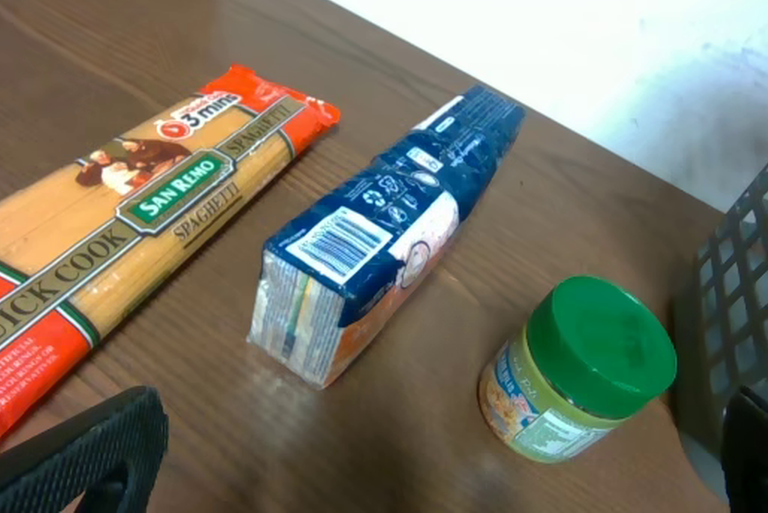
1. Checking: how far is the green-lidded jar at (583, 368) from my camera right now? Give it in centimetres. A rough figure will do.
about 21 cm
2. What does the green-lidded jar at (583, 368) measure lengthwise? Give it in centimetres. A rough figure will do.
about 10 cm
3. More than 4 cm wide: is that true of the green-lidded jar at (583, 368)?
yep
